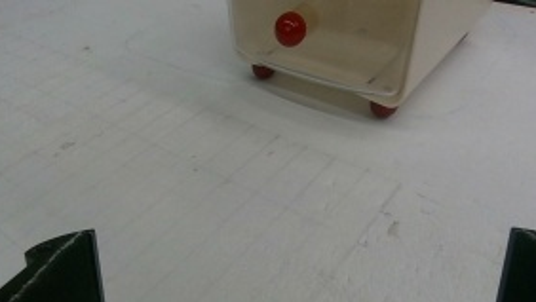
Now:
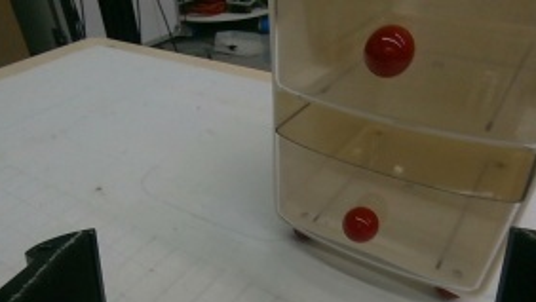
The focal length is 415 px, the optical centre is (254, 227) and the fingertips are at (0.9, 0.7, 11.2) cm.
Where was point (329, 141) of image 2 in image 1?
out of view
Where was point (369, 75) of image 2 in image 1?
out of view
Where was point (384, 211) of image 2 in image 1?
[314, 21]
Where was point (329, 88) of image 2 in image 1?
out of view
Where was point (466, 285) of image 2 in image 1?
[389, 93]
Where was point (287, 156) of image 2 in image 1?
out of view
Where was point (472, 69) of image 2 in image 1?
out of view
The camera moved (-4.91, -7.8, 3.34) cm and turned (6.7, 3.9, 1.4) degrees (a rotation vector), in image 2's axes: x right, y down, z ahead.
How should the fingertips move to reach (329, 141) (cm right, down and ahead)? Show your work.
In image 1: out of view, so can't triangulate
Estimated depth ≈ 20.1 cm
Right of the camera = (x − centre x) × depth / focal length = (329 − 254) × 20.1 / 415 = 3.6 cm
Down from the camera = (y − centre y) × depth / focal length = (141 − 227) × 20.1 / 415 = -4.2 cm
From the fingertips = (right, down, depth) − fingertips = (3.6, -4.2, 20.1) − (0.9, 0.7, 11.2) = (2.7, -4.9, 8.9) cm
If I closed now, would that point be between the fingertips? no
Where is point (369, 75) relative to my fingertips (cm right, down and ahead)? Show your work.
In image 1: out of view, so can't triangulate
Estimated depth ≈ 17.2 cm
Right of the camera = (x − centre x) × depth / focal length = (369 − 254) × 17.2 / 415 = 4.8 cm
Down from the camera = (y − centre y) × depth / focal length = (75 − 227) × 17.2 / 415 = -6.3 cm
From the fingertips = (right, down, depth) − fingertips = (4.8, -6.3, 17.2) − (0.9, 0.7, 11.2) = (3.9, -7.0, 6.0) cm
If I closed now, would that point be between the fingertips? no
